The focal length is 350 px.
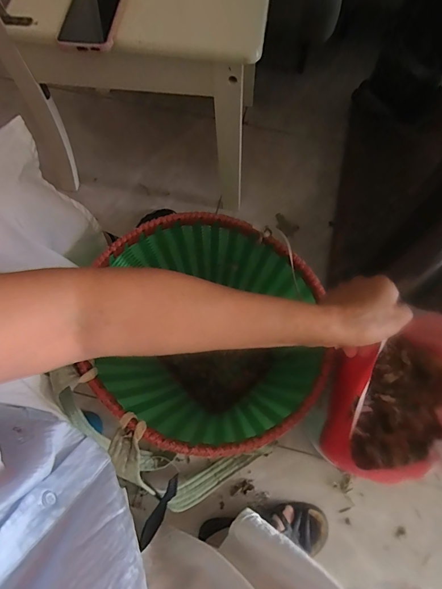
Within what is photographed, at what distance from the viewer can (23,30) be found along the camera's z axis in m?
0.503

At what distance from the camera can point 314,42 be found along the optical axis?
3.054ft

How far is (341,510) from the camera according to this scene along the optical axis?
0.662 m

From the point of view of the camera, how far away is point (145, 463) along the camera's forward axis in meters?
0.647

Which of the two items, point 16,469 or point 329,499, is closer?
point 16,469

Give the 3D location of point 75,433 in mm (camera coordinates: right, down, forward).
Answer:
(-125, 119, 297)

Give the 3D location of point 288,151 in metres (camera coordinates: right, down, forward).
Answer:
(0.190, -0.400, 0.967)

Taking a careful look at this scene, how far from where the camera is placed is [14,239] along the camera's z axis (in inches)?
15.32

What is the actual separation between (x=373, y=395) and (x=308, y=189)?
0.641 m

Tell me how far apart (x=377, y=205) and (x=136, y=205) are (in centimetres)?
58.9

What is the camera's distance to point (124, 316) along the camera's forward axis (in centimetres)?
25.3

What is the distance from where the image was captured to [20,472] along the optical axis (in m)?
0.224

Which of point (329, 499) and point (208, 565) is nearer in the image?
point (208, 565)

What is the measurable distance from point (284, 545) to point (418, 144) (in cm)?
82.6

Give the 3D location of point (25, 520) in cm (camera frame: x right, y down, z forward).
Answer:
(-12.5, 14.5, 22.1)

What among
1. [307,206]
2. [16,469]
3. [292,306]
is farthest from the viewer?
[307,206]

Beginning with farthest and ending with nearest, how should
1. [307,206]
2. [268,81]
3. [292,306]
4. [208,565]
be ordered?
[268,81] → [307,206] → [208,565] → [292,306]

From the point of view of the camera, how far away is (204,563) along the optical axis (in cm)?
36.6

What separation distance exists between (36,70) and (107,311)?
52.8cm

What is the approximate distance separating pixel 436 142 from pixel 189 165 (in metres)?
0.587

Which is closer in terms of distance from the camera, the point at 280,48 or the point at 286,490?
the point at 286,490

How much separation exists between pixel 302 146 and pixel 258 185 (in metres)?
0.186

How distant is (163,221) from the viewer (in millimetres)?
502
